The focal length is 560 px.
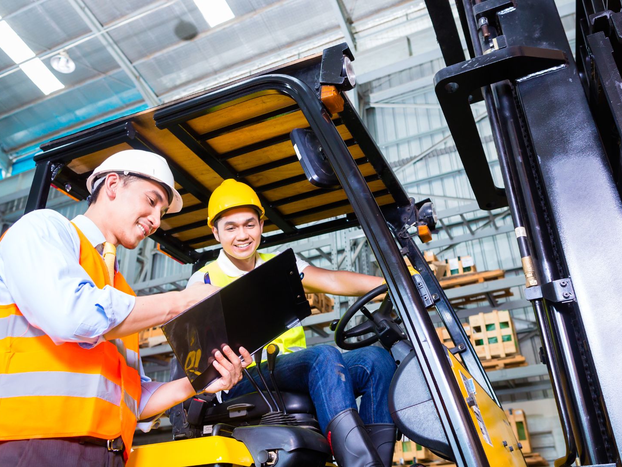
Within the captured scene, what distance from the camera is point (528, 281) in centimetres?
198

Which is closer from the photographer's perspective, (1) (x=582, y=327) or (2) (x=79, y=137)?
(1) (x=582, y=327)

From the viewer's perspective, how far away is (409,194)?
13.2 metres

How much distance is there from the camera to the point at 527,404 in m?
10.9

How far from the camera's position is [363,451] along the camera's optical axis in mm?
2165

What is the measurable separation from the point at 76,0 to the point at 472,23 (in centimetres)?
1198

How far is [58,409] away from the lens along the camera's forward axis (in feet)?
6.50

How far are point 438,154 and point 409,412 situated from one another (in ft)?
42.6

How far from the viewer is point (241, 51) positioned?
13629mm

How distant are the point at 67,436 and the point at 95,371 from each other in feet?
0.82

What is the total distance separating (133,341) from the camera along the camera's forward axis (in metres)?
2.65

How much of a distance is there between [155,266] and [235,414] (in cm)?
1468

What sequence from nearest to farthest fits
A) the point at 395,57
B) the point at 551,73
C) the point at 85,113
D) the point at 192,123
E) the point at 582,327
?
the point at 582,327
the point at 551,73
the point at 192,123
the point at 395,57
the point at 85,113

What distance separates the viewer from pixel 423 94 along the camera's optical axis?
15281 mm

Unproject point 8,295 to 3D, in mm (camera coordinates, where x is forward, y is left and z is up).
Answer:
(2115, 1123, -229)

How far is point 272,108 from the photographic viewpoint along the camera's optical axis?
2.77 m

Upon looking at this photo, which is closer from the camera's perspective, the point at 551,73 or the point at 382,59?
the point at 551,73

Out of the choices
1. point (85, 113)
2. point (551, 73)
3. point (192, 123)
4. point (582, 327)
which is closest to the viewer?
point (582, 327)

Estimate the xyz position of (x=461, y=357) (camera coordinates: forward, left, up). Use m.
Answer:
(2.57, -0.70, -0.58)

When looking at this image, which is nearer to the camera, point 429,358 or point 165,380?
point 429,358

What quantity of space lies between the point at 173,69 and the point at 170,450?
13020 millimetres

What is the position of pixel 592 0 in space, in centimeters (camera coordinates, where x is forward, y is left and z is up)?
(223, -115, 95)

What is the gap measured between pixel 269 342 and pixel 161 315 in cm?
66
